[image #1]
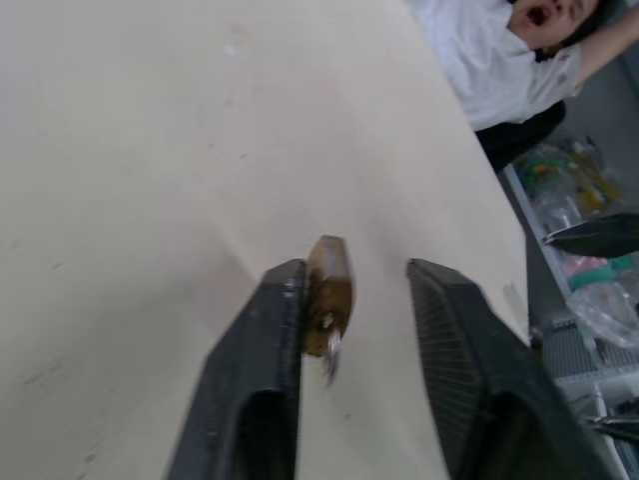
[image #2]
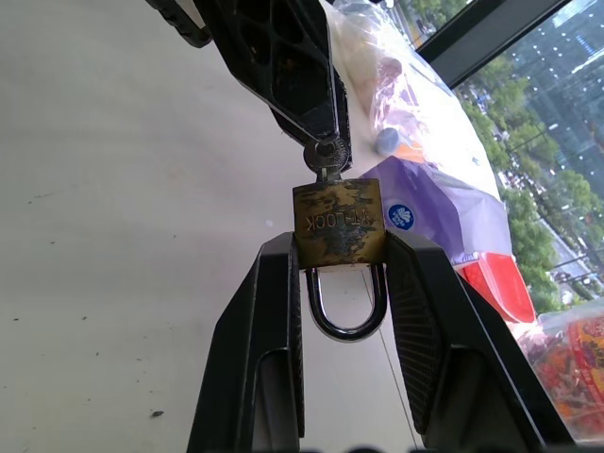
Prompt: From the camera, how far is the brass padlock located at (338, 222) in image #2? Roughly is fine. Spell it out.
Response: Ninety-seven millimetres.

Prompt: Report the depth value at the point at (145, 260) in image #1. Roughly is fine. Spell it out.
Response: Ninety-five millimetres.

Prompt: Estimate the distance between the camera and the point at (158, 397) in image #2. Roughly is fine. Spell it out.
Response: One hundred sixty-seven millimetres.

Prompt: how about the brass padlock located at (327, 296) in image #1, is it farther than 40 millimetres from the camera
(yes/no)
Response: Yes.

